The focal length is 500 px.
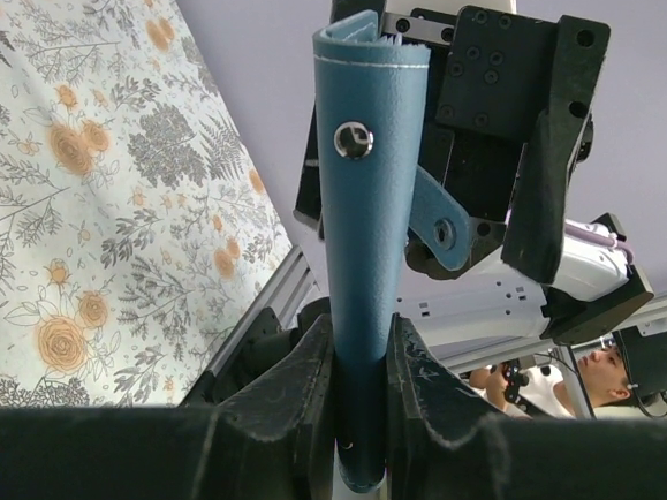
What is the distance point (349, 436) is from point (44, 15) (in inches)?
19.99

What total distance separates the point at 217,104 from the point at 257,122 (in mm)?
81

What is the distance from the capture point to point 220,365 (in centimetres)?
52.8

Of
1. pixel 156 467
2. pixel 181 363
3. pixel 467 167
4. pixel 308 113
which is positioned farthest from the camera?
pixel 308 113

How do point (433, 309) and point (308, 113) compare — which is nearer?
point (433, 309)

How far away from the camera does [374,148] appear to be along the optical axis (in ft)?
0.28

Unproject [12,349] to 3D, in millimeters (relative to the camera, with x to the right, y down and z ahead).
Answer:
(-205, 64, 328)

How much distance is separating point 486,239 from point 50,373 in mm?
304

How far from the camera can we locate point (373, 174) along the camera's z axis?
0.09 meters

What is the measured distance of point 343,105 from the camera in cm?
8.3

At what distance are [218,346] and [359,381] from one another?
17.85 inches

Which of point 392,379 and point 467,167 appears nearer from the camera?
point 392,379

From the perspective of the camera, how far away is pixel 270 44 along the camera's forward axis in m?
0.77

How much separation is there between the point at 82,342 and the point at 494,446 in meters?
0.40

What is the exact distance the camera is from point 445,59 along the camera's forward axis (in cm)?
21.5

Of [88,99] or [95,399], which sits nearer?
[95,399]

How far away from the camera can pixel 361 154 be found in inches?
3.40

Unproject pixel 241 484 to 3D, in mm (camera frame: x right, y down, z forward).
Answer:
(-8, 21, 45)

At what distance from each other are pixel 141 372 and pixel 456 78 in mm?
351

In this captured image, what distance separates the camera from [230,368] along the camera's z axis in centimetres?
53.1

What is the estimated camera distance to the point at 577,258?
1.362 feet

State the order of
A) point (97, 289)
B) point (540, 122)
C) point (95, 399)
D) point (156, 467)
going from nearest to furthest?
point (156, 467) → point (540, 122) → point (95, 399) → point (97, 289)

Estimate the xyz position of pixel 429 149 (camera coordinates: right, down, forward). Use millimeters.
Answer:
(41, -43, 212)
